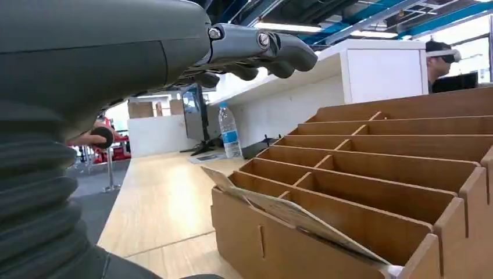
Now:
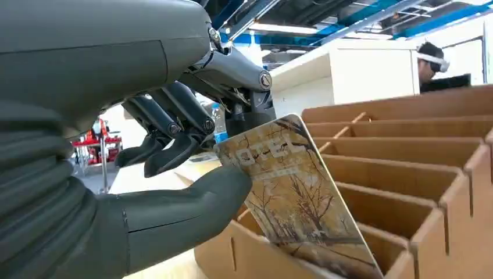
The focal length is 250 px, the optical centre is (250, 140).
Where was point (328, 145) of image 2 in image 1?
[346, 142]
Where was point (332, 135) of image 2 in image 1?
[349, 132]
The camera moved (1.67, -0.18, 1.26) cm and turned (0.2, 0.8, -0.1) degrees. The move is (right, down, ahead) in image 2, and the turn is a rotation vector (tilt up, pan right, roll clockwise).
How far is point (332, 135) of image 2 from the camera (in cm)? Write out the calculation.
Same point in image 1: (349, 132)
Lens distortion: small
Without the rotation = (349, 132) rotated by (-0.2, -0.8, 0.1) degrees = (345, 133)
Parallax in x = 345 - 332 = 13 px
Pixels from centre = 345 - 250 = 95 px
Depth = (focal length × move right - pixels from centre × move ahead) / parallax = (250 × 1.67 - 95 × 1.26) / 13 = (417.5 - 119.7) / 13 = 297.8 / 13 = 22.9 cm
